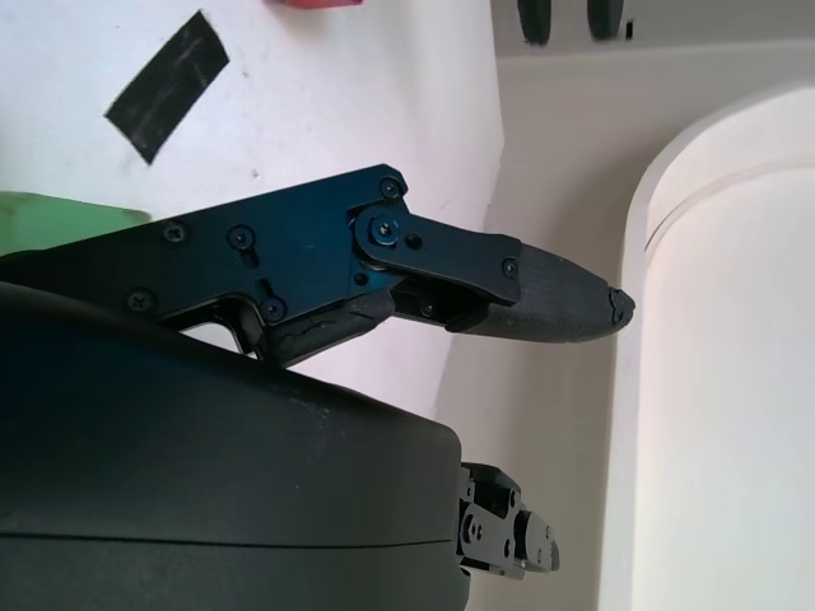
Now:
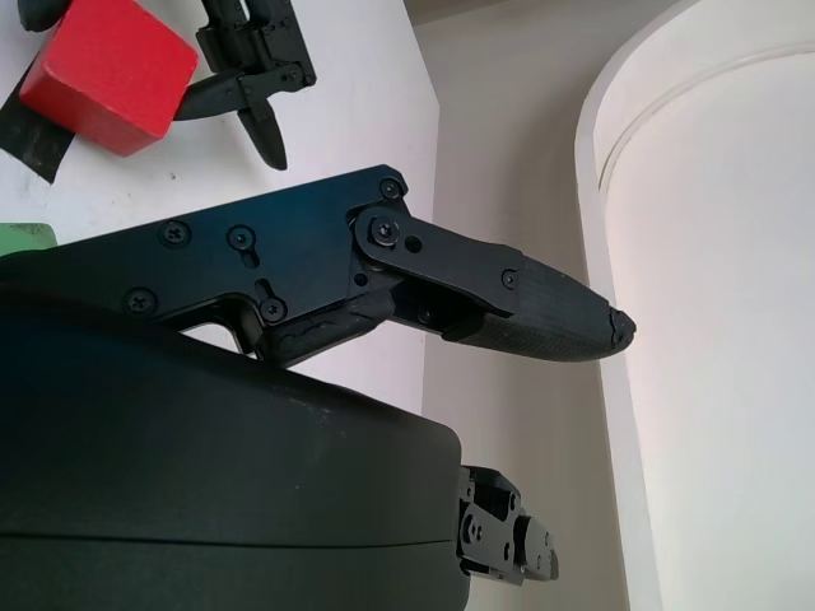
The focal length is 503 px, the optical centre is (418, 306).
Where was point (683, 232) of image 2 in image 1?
[722, 315]
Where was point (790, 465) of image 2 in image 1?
[790, 577]
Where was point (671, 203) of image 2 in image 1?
[716, 283]
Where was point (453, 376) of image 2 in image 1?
[465, 409]
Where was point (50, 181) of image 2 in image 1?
[149, 163]
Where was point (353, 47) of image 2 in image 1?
[438, 73]
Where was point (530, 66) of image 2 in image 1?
[600, 120]
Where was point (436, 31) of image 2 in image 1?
[514, 66]
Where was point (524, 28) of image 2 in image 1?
[601, 81]
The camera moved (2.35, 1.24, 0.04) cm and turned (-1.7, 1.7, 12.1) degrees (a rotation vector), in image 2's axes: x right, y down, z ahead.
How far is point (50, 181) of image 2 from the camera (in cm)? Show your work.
Same point in image 1: (149, 163)
Lens distortion: small
Without the rotation = (149, 163) rotated by (1.7, -1.7, -12.1) degrees = (101, 207)
Disparity in x = 101 − 50 = 51 px
Pixels from centre = 101 − 418 = -317 px
Depth = (focal length × move right − pixels from centre × move ahead) / disparity = (503 × 2.35 − (-317) × 0.04) / 51 = (1182.05 − (-12.68)) / 51 = 1194.73 / 51 = 23.4 cm
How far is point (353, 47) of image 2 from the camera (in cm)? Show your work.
Same point in image 1: (438, 73)
Lens distortion: small
Without the rotation = (438, 73) rotated by (1.7, -1.7, -12.1) degrees = (372, 57)
Disparity in x = 372 − 353 = 19 px
Pixels from centre = 372 − 418 = -46 px
Depth = (focal length × move right − pixels from centre × move ahead) / disparity = (503 × 2.35 − (-46) × 0.04) / 19 = (1182.05 − (-1.84)) / 19 = 1183.89 / 19 = 62.3 cm
